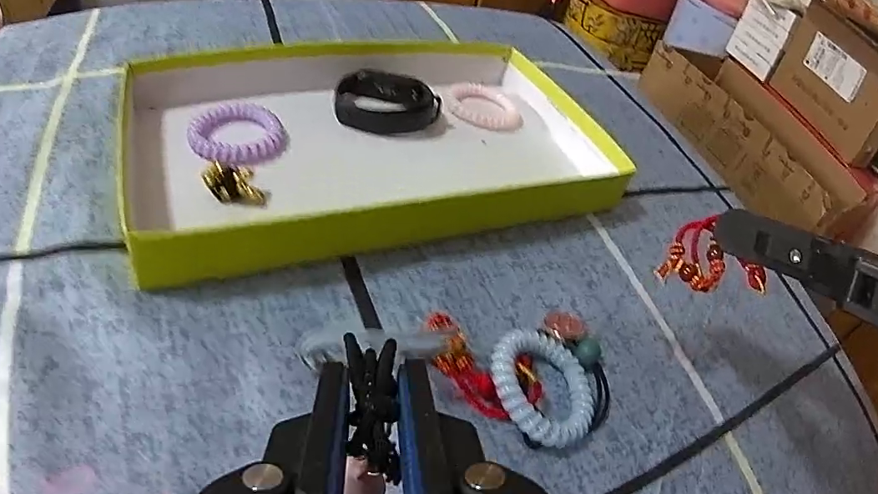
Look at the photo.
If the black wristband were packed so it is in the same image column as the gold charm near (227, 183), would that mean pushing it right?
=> No
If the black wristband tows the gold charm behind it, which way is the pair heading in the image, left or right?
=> Right
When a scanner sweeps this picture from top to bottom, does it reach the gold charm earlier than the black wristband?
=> No
